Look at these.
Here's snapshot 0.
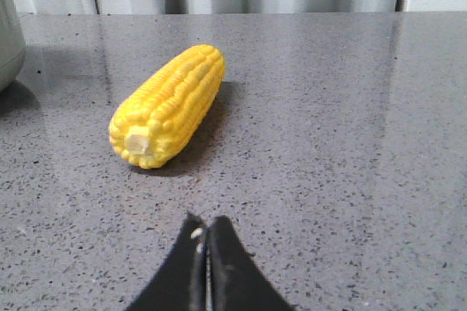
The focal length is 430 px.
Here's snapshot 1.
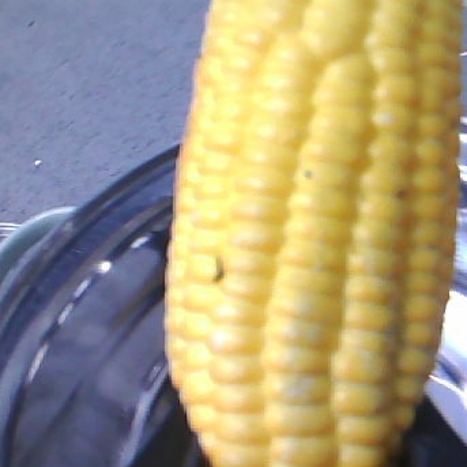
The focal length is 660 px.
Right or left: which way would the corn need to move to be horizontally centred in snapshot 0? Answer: right
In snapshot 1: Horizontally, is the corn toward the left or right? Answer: right
